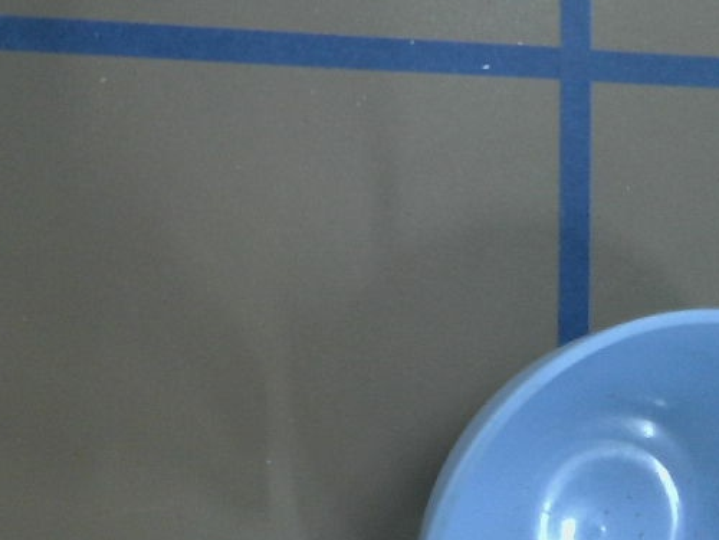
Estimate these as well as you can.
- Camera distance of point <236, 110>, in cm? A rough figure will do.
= 19
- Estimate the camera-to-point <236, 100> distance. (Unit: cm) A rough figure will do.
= 19
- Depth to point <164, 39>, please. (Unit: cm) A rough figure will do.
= 19
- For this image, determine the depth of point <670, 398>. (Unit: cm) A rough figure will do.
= 18
